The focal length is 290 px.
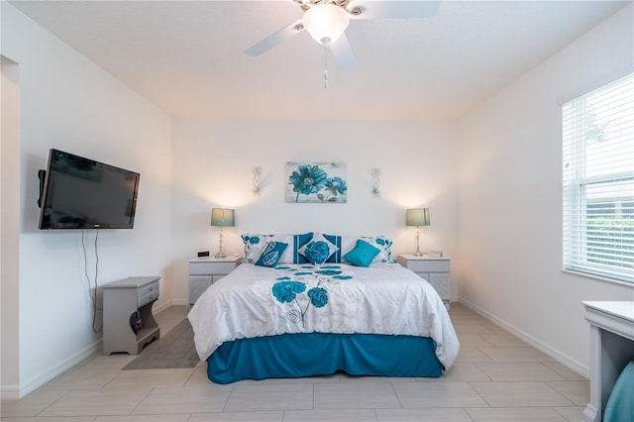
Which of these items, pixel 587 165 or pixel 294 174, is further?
pixel 294 174

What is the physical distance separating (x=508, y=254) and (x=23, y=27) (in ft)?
15.9

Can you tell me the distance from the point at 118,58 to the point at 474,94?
3.84 meters

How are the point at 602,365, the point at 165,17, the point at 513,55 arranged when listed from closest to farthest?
the point at 602,365
the point at 165,17
the point at 513,55

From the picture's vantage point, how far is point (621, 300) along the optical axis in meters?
2.06

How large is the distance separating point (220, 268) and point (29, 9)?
289 cm

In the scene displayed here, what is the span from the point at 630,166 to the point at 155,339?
435 centimetres

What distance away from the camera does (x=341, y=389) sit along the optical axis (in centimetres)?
215

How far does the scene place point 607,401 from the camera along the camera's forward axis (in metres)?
1.70

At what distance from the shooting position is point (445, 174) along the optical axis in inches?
174

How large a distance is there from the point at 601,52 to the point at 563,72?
1.08 ft

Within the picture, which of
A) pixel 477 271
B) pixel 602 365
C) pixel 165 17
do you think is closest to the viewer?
pixel 602 365

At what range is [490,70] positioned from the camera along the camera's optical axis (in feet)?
9.59

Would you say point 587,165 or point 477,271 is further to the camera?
point 477,271

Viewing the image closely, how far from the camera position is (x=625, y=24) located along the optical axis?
6.80ft

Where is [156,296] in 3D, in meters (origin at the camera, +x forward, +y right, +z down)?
(3.01, -1.67, 0.89)

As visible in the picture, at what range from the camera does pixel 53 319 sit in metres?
2.35

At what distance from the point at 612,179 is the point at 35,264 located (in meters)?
4.43

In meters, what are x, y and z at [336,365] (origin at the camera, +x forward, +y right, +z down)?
(2.30, 0.15, 1.22)

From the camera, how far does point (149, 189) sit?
3719 millimetres

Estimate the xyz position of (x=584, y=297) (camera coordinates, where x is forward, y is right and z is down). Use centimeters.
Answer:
(234, 216, 70)

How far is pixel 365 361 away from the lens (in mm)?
2305
